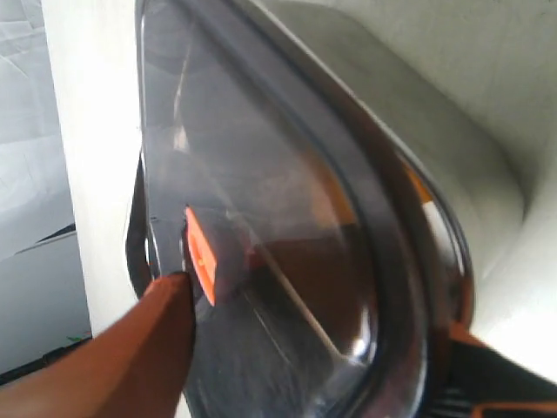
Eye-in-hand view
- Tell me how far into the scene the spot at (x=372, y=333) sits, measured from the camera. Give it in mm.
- Approx. 84 mm
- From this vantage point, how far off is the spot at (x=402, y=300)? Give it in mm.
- Approx. 76 mm
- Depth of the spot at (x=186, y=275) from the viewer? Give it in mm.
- Approx. 113 mm
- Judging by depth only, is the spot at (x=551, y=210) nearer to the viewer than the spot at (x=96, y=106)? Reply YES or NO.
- YES
